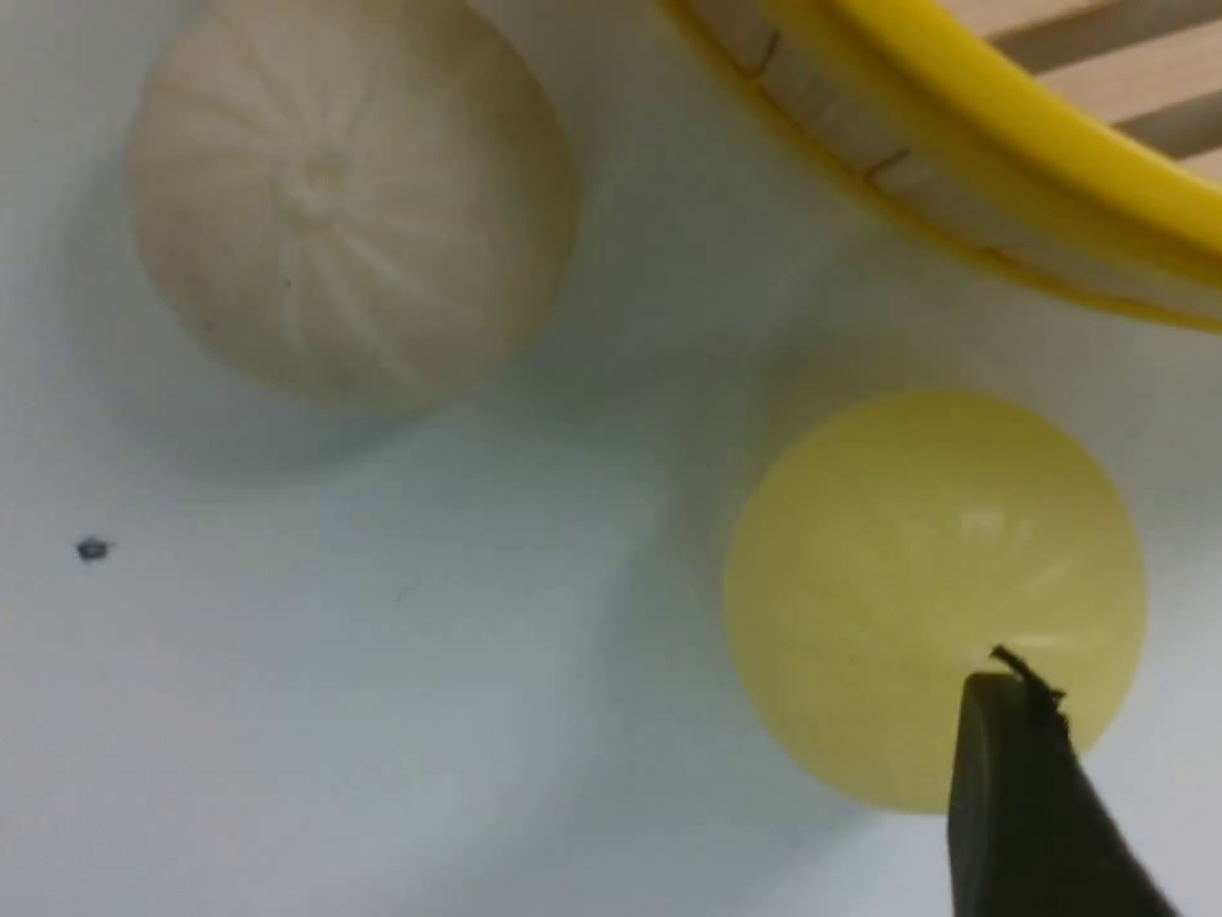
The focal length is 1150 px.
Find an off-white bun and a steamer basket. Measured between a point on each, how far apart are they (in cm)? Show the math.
Off-white bun: at (353, 173), depth ≈ 12.0 cm
Steamer basket: at (1179, 237), depth ≈ 10.2 cm
Offset across the image ≈ 8.0 cm
Depth offset = 12.0 − 10.2 = 1.8 cm
Straight-line distance = √(offset across the image² + depth offset²) = √(8.0² + 1.8²) = 8.2 cm
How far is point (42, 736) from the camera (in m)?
0.167
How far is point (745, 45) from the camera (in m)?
0.137
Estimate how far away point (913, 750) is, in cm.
14.4
